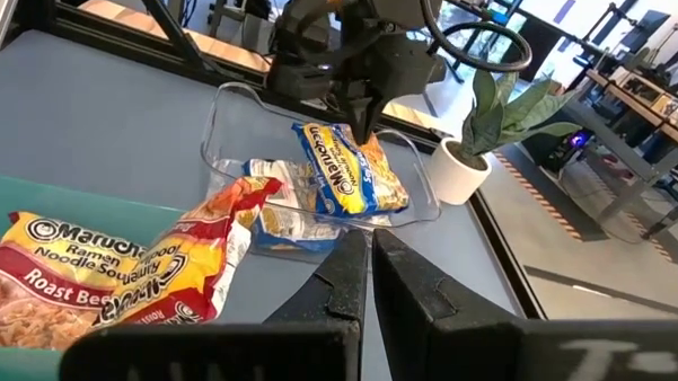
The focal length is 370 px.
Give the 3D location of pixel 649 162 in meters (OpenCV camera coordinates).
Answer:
(2.497, -0.222, 2.926)

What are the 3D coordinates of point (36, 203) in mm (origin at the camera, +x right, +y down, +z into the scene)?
(-234, 10, 283)

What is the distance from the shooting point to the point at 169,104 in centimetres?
52.2

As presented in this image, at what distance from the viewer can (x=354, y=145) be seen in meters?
0.439

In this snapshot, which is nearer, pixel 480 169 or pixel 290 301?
pixel 290 301

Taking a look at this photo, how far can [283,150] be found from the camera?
1.792 ft

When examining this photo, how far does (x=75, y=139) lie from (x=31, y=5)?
25.6 cm

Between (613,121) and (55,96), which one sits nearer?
(55,96)

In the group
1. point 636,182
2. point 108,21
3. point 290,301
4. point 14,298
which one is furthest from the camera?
point 636,182

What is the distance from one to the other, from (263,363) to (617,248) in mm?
3401

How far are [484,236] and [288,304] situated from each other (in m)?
0.580

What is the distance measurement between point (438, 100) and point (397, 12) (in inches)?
133.50

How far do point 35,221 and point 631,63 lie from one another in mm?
4283

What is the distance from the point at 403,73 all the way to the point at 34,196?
1.057 feet

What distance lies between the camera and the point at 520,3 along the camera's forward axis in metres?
4.236

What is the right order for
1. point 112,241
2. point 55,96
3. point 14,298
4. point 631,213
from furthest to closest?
point 631,213, point 55,96, point 112,241, point 14,298

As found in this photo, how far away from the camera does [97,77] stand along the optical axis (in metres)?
0.503

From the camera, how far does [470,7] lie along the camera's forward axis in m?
4.173

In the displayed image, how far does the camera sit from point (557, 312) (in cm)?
186.0

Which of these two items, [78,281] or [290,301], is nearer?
[290,301]

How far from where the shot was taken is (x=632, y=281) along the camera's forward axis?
241.5 centimetres

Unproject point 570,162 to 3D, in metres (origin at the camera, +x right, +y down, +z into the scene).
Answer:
(2.286, -0.273, 3.609)

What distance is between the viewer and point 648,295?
2353 millimetres
